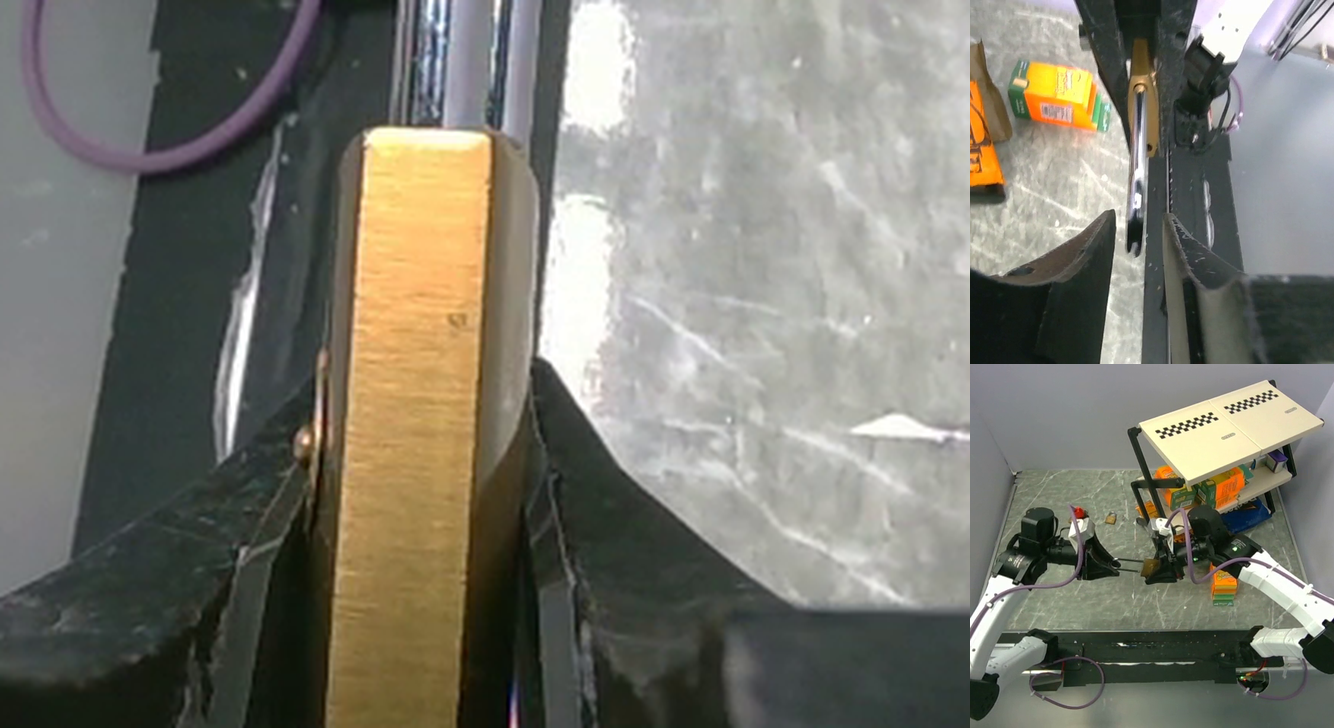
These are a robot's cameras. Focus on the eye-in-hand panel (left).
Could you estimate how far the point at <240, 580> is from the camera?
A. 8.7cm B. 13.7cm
A. 8.7cm
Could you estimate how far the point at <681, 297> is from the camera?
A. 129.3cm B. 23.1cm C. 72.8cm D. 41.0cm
D. 41.0cm
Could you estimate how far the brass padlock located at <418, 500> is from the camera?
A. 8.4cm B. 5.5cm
A. 8.4cm
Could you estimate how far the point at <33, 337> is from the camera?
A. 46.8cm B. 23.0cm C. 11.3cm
A. 46.8cm
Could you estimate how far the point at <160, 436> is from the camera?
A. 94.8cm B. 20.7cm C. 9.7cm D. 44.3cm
D. 44.3cm
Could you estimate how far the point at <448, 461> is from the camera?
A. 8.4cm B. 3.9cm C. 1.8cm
A. 8.4cm
